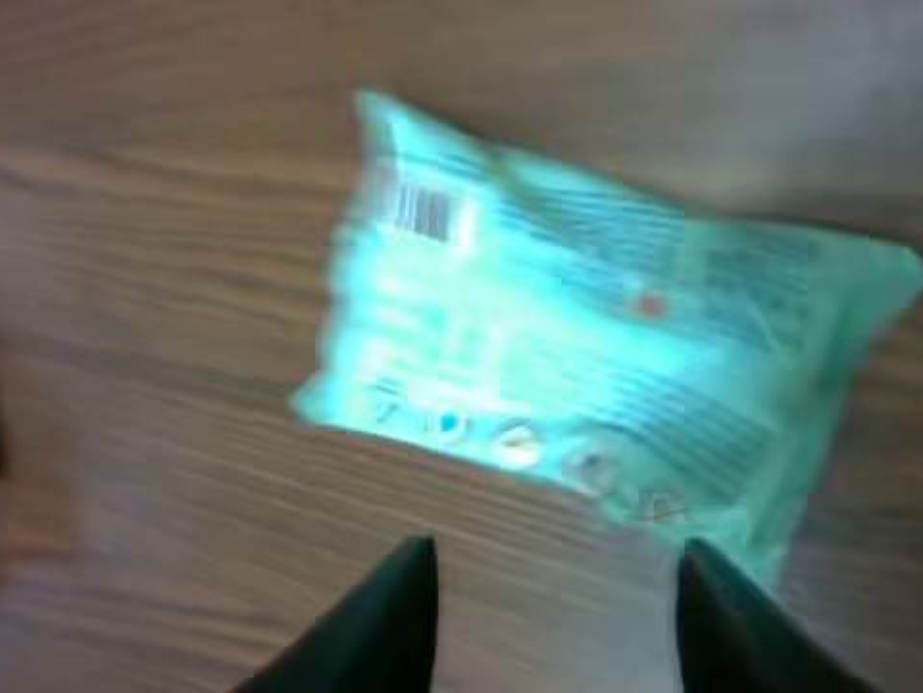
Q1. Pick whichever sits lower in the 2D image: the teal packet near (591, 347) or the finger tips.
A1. The finger tips.

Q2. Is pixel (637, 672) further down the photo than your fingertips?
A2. Yes.

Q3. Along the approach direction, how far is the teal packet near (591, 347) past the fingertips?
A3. 0.069 meters.

